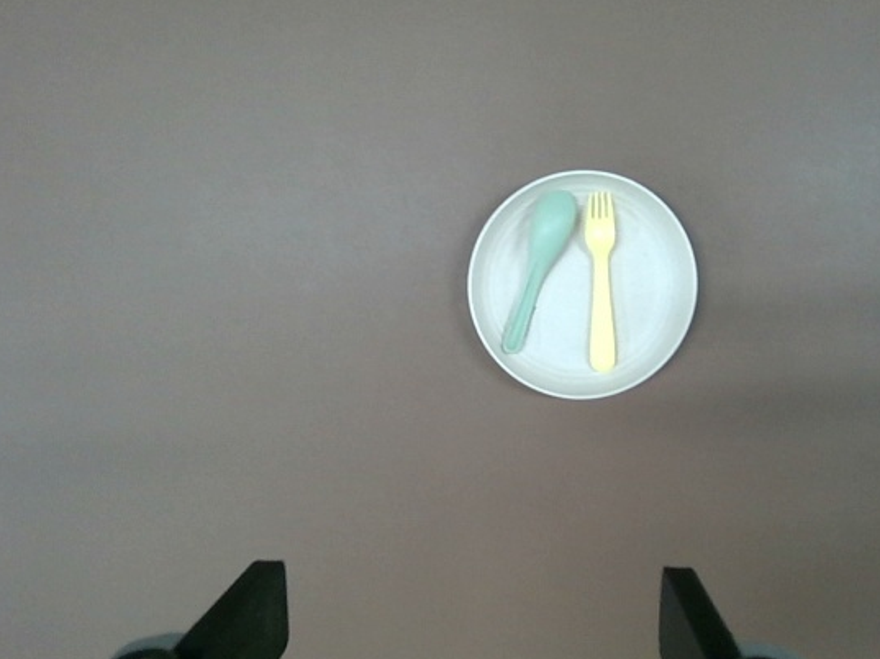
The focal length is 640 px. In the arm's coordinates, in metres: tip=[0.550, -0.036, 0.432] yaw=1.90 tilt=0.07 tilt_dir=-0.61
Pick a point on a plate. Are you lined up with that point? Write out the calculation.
Plate: pixel (657, 290)
Where the gripper would land: (529, 371)
Gap right in the image: about 0.117 m
Gap up in the image: about 0.071 m
Image right, in the arm's axes = (cos(yaw), sin(yaw)) = (cos(1.90), sin(1.90)) = (-0.323, 0.946)
Image up, in the arm's axes = (-sin(yaw), cos(yaw)) = (-0.946, -0.323)
Move = gap right * image right + gap up * image up = 0.117 * (-0.323, 0.946) + 0.071 * (-0.946, -0.323) = (-0.105, 0.088) m
New position = tip + move = (0.550, -0.036) + (-0.105, 0.088) = (0.445, 0.052) m
Length of the move = sqrt((-0.105)^2 + 0.088^2) = 0.137 m
Lined up (within 0.02 m)? 0.137 >= 0.02, so no
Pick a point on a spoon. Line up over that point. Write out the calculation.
Spoon: pixel (535, 272)
Where the gripper would land: (529, 371)
Gap right in the image: about 0.007 m
Gap up in the image: about 0.089 m
Image right, in the arm's axes = (cos(yaw), sin(yaw)) = (cos(1.90), sin(1.90)) = (-0.323, 0.946)
Image up, in the arm's axes = (-sin(yaw), cos(yaw)) = (-0.946, -0.323)
Move = gap right * image right + gap up * image up = 0.007 * (-0.323, 0.946) + 0.089 * (-0.946, -0.323) = (-0.086, -0.022) m
New position = tip + move = (0.550, -0.036) + (-0.086, -0.022) = (0.464, -0.058) m
Length of the move = sqrt((-0.086)^2 + (-0.022)^2) = 0.089 m
Already lined up (within 0.02 m)? 0.089 >= 0.02, so no
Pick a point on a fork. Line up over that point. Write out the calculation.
Fork: pixel (603, 282)
Where the gripper would land: (529, 371)
Gap right in the image: about 0.068 m
Gap up in the image: about 0.079 m
Image right, in the arm's axes = (cos(yaw), sin(yaw)) = (cos(1.90), sin(1.90)) = (-0.323, 0.946)
Image up, in the arm's axes = (-sin(yaw), cos(yaw)) = (-0.946, -0.323)
Move = gap right * image right + gap up * image up = 0.068 * (-0.323, 0.946) + 0.079 * (-0.946, -0.323) = (-0.097, 0.039) m
New position = tip + move = (0.550, -0.036) + (-0.097, 0.039) = (0.453, 0.003) m
Length of the move = sqrt((-0.097)^2 + 0.039^2) = 0.105 m
Already lined up (within 0.02 m)? 0.105 >= 0.02, so no
